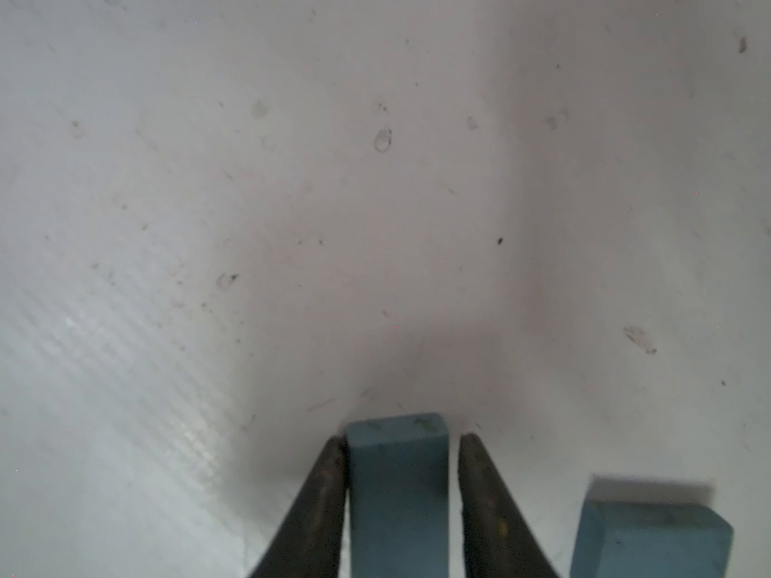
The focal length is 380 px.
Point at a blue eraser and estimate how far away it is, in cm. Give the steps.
Pixel: (396, 446)
Opposite edges: (349, 497), (447, 497)
Size in the image = 447 − 349 = 98 px
Physical size ≈ 2.1 cm
Depth = focal length × physical size / size in the image = 380 × 2.1 / 98 = 8.1 cm
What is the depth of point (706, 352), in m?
0.099
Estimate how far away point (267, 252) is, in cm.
7.9
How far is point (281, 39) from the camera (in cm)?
7.6
